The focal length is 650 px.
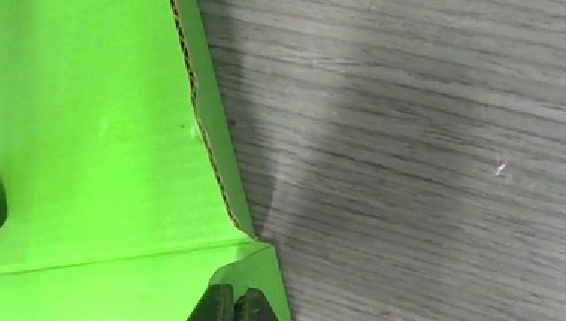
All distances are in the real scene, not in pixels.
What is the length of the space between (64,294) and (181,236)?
1.82 inches

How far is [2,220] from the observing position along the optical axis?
18.1 cm

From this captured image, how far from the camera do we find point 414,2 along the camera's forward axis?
13.7 centimetres

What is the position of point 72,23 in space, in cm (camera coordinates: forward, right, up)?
(16.3, -5.3, 3.4)

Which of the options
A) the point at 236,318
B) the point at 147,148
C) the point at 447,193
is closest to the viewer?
the point at 236,318

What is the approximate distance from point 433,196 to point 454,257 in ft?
0.048

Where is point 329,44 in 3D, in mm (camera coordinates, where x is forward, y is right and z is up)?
(145, 10, 25)

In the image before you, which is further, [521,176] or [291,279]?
[291,279]

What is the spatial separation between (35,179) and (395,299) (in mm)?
103

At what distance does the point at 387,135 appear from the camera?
145mm

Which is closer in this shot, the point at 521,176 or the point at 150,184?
the point at 521,176

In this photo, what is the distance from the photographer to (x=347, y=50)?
0.471ft

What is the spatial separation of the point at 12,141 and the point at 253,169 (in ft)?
0.235

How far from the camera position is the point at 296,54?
0.147 metres

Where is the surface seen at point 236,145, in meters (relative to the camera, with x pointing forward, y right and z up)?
(0.157, -0.011, 0.003)

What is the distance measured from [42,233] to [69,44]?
5.5 cm

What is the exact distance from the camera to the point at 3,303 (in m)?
0.193

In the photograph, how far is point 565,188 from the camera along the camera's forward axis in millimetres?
135

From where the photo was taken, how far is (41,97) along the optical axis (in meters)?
0.171

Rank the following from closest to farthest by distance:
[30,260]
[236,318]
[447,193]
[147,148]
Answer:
[236,318]
[447,193]
[147,148]
[30,260]

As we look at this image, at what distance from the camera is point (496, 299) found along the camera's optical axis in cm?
14.4

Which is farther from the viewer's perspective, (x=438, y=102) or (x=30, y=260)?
(x=30, y=260)

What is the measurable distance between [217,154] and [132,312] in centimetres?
5.9
